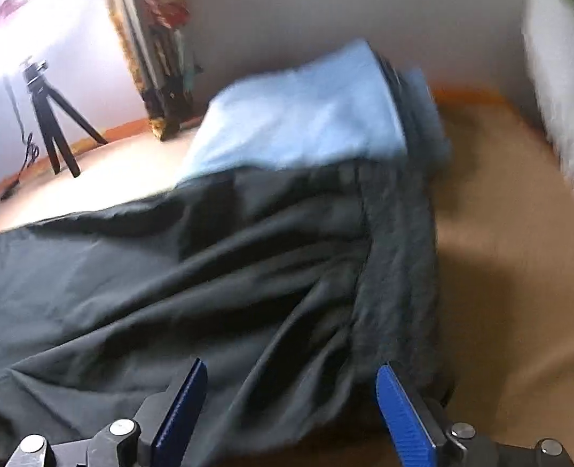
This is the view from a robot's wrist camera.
From where this photo was taken, how far away is the spot at (157, 291)?
Answer:
23.2 cm
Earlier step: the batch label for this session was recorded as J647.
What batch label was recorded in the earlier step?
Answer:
The batch label recorded in the earlier step was J647.
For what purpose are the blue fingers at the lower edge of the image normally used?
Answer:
Grasping objects
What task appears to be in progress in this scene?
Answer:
The gripper appears to be handling or folding fabric items on a flat surface.
How far from the camera would you say pixel (448, 286) is?
Answer:
22.7 cm
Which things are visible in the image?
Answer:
The image shows a dark grey fabric item, a light blue fabric item, a tan surface, blue gripper fingers, and some dark equipment with cables in the background.
